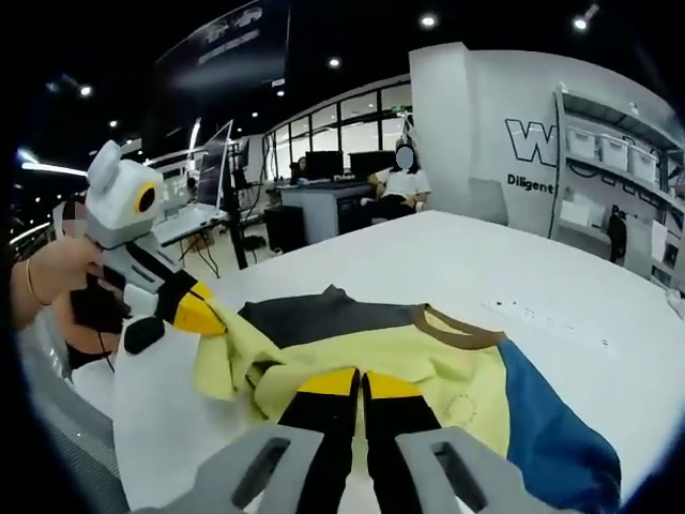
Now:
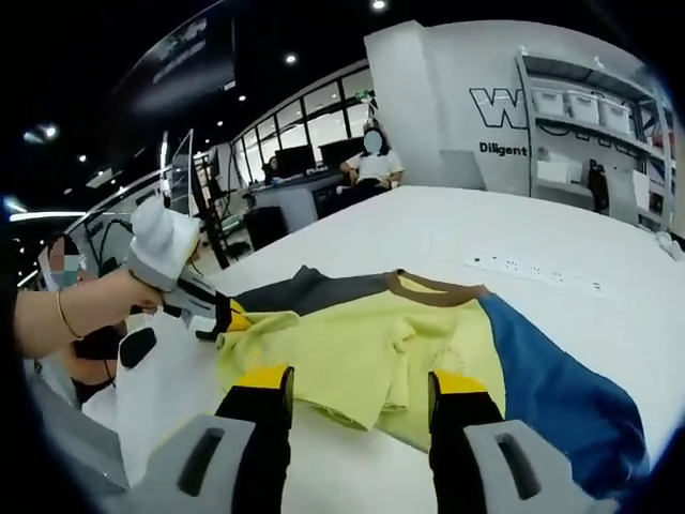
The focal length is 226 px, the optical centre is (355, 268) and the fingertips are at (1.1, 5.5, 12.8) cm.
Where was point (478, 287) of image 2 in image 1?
[499, 333]
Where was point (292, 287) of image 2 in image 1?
[319, 305]
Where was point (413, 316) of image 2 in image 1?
[436, 356]
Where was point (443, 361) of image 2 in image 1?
[458, 406]
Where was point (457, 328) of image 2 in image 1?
[476, 373]
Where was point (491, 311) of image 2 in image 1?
[508, 358]
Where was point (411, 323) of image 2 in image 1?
[433, 363]
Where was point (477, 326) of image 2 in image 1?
[494, 373]
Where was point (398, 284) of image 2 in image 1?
[423, 319]
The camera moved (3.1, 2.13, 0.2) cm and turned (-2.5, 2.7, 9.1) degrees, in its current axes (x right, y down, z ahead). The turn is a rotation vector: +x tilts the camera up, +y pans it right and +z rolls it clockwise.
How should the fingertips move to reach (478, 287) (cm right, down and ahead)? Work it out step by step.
Same point in image 1: (499, 333)
Lens distortion: too large to triangulate
Depth: about 25.1 cm
Right of the camera: about 15.4 cm
Down from the camera: about 2.4 cm
From the fingertips = (right, down, depth) - fingertips = (15.4, 2.4, 25.1) - (1.1, 5.5, 12.8) = (14.3, -3.1, 12.3) cm
If I closed now, would that point be between the fingertips? no
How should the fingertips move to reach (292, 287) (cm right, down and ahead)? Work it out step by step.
Same point in image 1: (319, 305)
Lens distortion: small
With the camera's turn undone = (319, 305) rotated by (2.5, -2.7, -9.1) degrees = (314, 301)
Disparity in x = 314 - 292 = 22 px
Pixels from centre = 314 - 355 = -41 px
Depth = (focal length * move right - pixels from centre * move ahead) / disparity = (226 * 3.1 - (-41) * 0.2) / 22 = (700.6 - (-8.2)) / 22 = 708.8 / 22 = 32.2 cm
Right of the camera: about -9.1 cm
Down from the camera: about 2.8 cm
From the fingertips = (right, down, depth) - fingertips = (-9.1, 2.8, 32.2) - (1.1, 5.5, 12.8) = (-10.2, -2.7, 19.4) cm
If I closed now, would that point be between the fingertips? no
